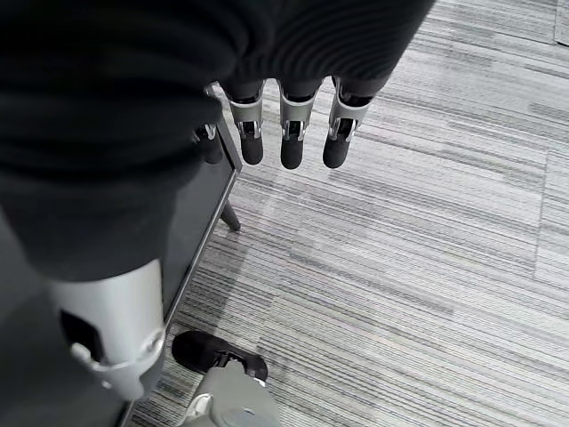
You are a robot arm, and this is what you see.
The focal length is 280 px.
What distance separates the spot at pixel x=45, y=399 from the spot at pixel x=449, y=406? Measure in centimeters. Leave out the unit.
57.6
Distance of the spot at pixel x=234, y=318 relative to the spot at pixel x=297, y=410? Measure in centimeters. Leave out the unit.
19.1
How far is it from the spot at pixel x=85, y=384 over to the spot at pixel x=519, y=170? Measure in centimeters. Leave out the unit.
82.7
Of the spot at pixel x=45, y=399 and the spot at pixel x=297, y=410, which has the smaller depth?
spot at pixel x=45, y=399
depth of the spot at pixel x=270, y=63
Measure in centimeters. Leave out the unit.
7.4
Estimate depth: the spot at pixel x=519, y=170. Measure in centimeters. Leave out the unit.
60.7
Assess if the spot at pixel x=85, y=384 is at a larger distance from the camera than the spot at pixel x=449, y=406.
no
